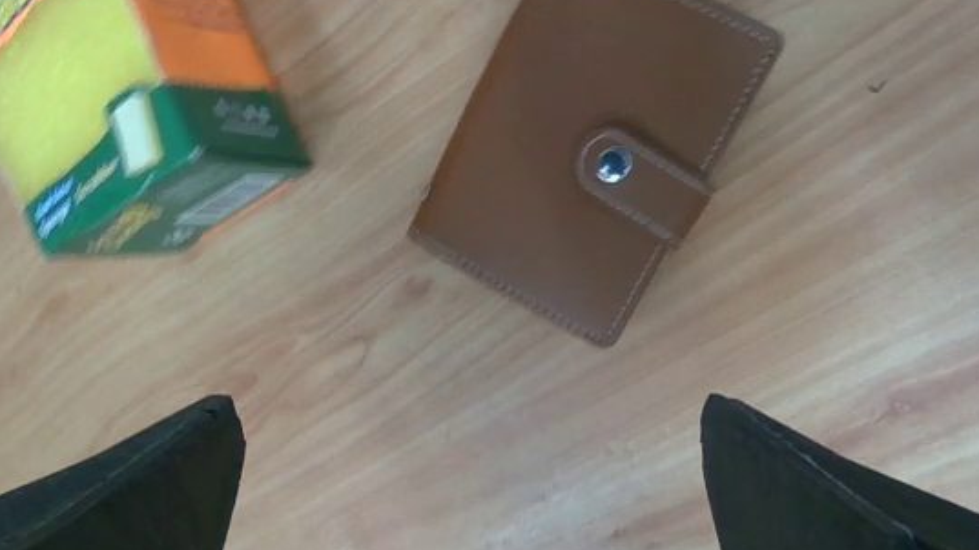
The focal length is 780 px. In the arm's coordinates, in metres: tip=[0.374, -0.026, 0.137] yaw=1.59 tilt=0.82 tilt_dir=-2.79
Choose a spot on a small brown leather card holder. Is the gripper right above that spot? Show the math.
Small brown leather card holder: pixel (626, 70)
Going straight down, the gripper lands at: (567, 342)
Offset right in the picture ≈ 0.019 m
Offset up in the picture ≈ 0.082 m
Picture right, in the arm's axes = (cos(yaw), sin(yaw)) = (cos(1.59), sin(1.59)) = (-0.019, 1.000)
Picture up, in the arm's axes = (-sin(yaw), cos(yaw)) = (-1.000, -0.019)
Move = offset right × picture right + offset up × picture up = 0.019 × (-0.019, 1.000) + 0.082 × (-1.000, -0.019) = (-0.082, 0.017) m
New position = tip + move = (0.374, -0.026) + (-0.082, 0.017) = (0.292, -0.009) m
Length of the move = √((-0.082)² + 0.017²) = 0.084 m
Lined up (within 0.02 m)? 0.084 ≥ 0.02, so no
